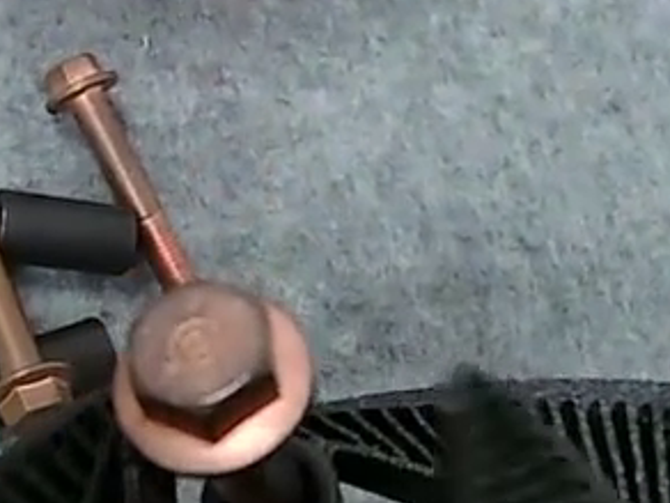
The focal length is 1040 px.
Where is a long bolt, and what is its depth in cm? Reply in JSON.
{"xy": [120, 173], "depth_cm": 26.4}
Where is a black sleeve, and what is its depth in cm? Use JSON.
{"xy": [63, 233], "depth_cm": 24.7}
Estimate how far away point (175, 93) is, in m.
0.294
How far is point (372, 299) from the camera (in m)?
0.294
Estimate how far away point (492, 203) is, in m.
0.322
